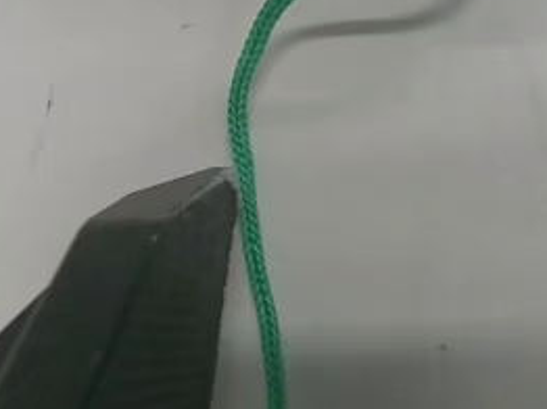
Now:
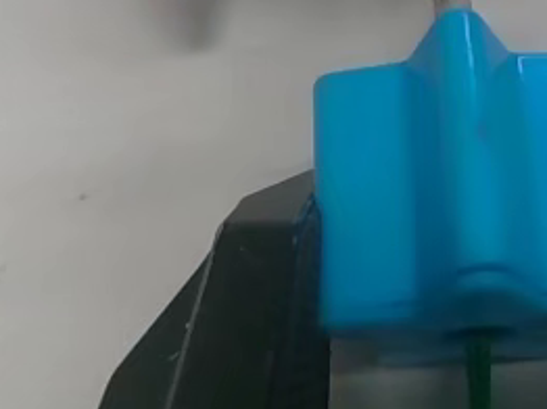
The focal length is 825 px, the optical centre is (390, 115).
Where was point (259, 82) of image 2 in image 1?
out of view
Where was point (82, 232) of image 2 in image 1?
out of view
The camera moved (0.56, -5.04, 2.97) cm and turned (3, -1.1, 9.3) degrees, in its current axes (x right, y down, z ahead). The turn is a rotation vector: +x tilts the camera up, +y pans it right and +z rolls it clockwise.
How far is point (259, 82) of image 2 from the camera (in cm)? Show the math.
In image 1: out of view, so can't triangulate
Depth by eye ≈ 11.6 cm
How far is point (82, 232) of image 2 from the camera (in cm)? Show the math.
In image 1: out of view, so can't triangulate
Depth by eye ≈ 10.8 cm
